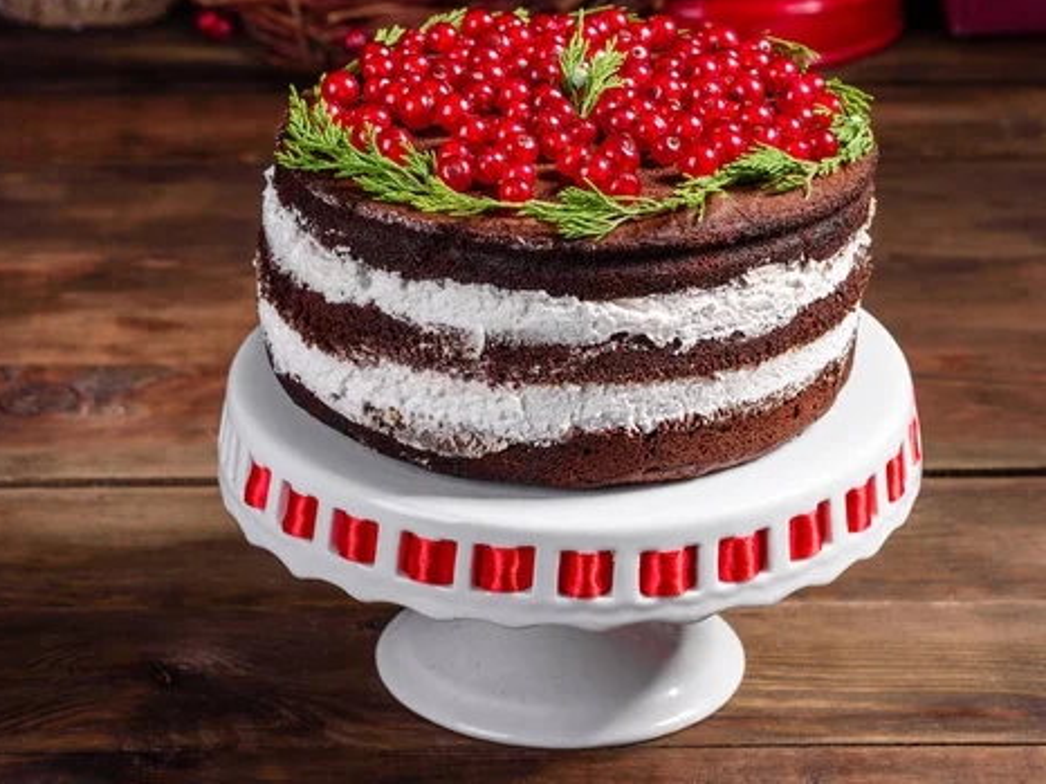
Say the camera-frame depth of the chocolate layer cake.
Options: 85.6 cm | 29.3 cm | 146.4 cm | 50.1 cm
85.6 cm
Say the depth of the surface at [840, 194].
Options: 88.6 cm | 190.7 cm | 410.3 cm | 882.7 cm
88.6 cm
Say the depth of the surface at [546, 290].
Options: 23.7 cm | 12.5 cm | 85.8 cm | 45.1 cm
85.8 cm
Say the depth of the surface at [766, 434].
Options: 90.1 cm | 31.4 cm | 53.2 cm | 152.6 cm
90.1 cm
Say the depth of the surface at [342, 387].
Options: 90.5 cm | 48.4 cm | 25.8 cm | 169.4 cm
90.5 cm
